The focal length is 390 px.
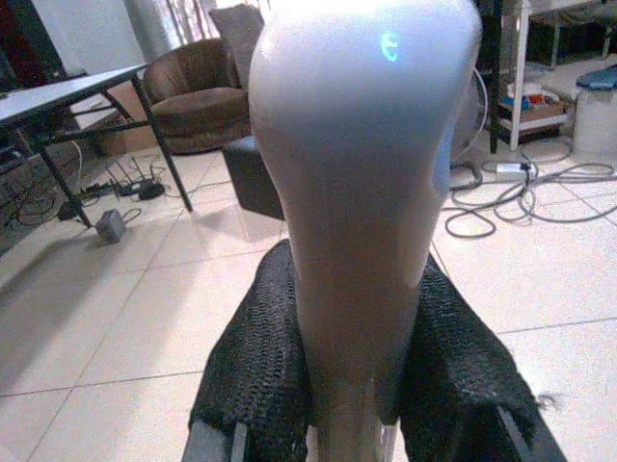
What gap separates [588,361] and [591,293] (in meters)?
0.21

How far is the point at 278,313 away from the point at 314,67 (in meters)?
0.04

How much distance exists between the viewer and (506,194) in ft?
4.52

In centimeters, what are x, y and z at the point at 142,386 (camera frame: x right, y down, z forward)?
(-42.0, 37.9, 96.3)

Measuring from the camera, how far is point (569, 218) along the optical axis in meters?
1.19

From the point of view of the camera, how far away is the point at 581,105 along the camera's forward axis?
1361 millimetres

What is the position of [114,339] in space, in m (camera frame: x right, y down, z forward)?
(-0.578, 0.310, 1.138)

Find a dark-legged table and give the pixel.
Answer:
(67, 90)

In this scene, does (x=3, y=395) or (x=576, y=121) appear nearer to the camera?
(x=3, y=395)

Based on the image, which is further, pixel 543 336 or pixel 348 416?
pixel 543 336

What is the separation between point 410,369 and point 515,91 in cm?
173.6

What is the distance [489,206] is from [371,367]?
141.8 centimetres

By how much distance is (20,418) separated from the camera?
3.150 feet

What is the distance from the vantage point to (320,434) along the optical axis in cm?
7.2

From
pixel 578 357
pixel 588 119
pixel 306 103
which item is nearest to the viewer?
pixel 306 103

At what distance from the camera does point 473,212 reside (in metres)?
1.33

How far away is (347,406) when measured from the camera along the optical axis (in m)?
0.07

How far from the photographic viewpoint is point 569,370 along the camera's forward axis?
79.4cm
